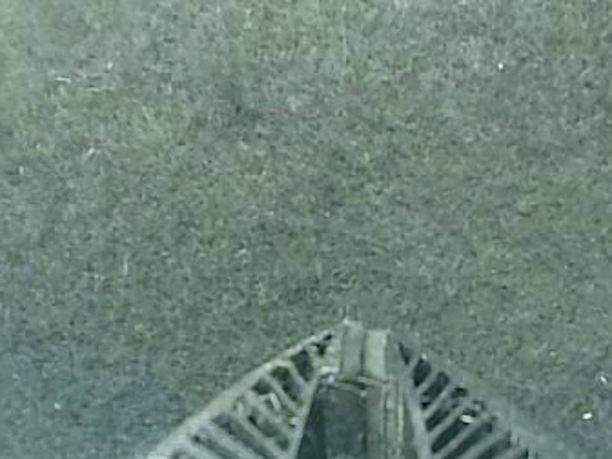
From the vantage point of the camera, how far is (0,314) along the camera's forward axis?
156 mm

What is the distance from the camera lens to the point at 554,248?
0.133 m

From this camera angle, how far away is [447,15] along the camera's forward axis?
0.141 metres

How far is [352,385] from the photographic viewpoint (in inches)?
4.68

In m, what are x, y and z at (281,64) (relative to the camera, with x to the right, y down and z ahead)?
(-0.004, -0.029, 0.148)

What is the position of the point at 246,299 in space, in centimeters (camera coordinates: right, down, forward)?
(-1.0, 1.2, 14.5)

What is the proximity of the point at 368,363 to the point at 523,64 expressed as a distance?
0.189ft

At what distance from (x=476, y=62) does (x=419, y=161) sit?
0.064 ft

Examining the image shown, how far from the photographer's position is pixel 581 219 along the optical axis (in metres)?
0.132

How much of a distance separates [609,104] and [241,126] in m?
0.064

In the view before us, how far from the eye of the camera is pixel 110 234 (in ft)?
0.502

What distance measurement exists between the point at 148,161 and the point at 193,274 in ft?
0.073

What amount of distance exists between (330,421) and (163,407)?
1.56 inches

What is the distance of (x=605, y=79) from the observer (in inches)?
5.24

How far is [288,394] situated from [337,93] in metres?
0.056

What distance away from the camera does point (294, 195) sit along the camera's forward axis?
0.476ft

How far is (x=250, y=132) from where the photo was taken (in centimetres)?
14.8

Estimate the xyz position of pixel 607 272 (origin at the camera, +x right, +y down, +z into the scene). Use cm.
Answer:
(4.9, 0.7, 13.0)
